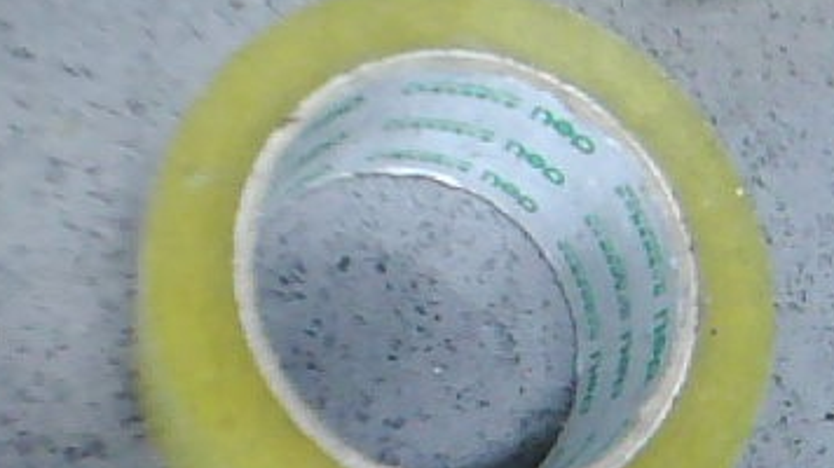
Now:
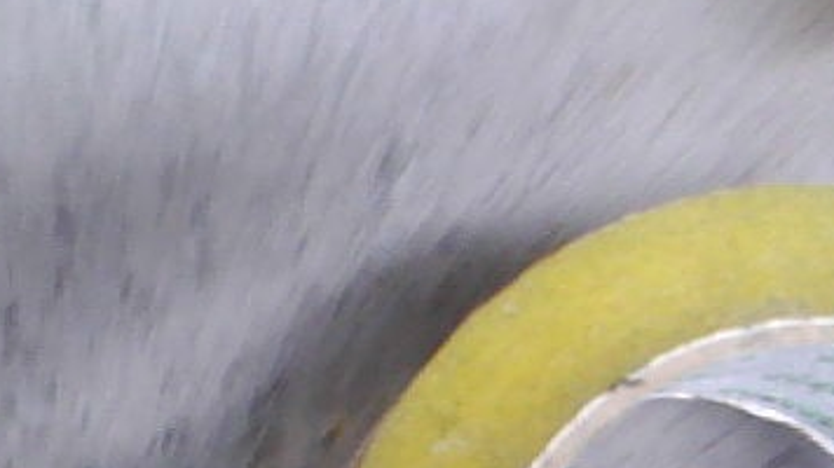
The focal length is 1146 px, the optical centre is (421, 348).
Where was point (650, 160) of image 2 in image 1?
hidden
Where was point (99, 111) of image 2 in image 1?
[154, 21]
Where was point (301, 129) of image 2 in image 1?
hidden
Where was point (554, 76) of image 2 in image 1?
hidden
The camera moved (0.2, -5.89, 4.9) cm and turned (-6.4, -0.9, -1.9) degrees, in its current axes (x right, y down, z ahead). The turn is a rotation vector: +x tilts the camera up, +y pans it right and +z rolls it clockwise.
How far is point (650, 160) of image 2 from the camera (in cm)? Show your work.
Same point in image 1: hidden, so can't triangulate
Depth by eye ≈ 20.7 cm
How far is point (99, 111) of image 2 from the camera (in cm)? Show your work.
Same point in image 1: (154, 21)
Lens distortion: small
Corrected for the turn = (154, 21) rotated by (6.4, 0.9, 1.9) degrees = (176, -130)
Disparity in y = -130 − 111 = -241 px
Pixels from centre = -130 − 348 = -478 px
Depth = (focal length × move down − pixels from centre × move ahead) / disparity = (1146 × (-5.89) − (-478) × 4.9) / (-241) = (-6749.94 − (-2342.2)) / (-241) = -4407.74 / (-241) = 18.3 cm
